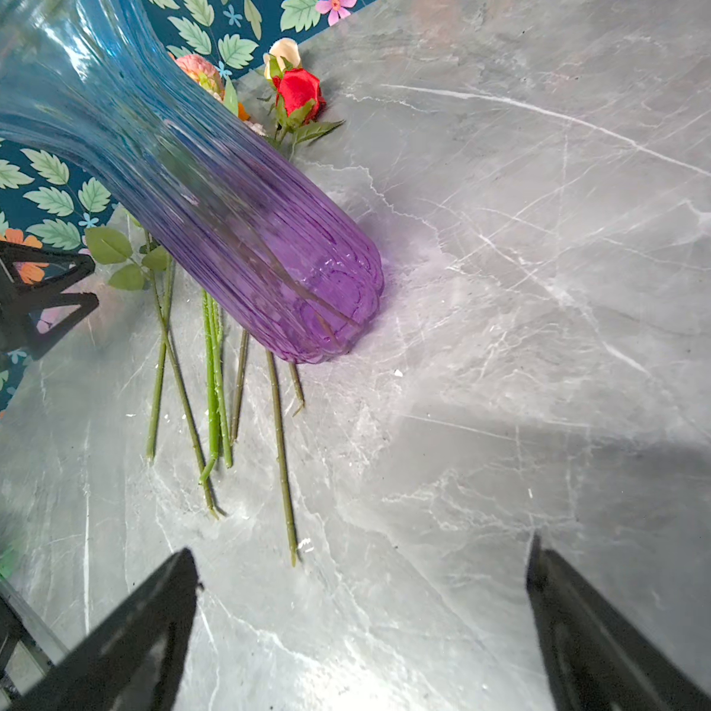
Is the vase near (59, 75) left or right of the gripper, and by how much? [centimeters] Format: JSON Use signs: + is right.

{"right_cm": -11.2}

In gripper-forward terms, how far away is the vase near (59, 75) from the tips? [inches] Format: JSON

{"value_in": 4.6}

